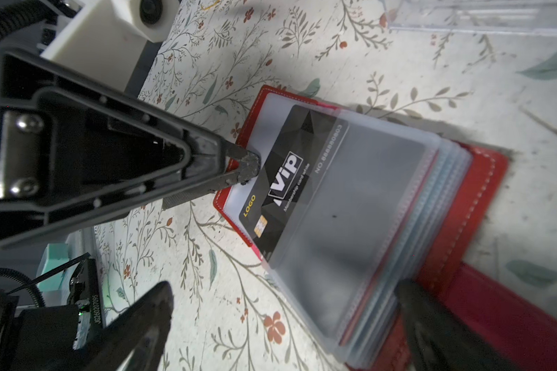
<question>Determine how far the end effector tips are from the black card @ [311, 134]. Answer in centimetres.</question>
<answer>7.7 centimetres.</answer>
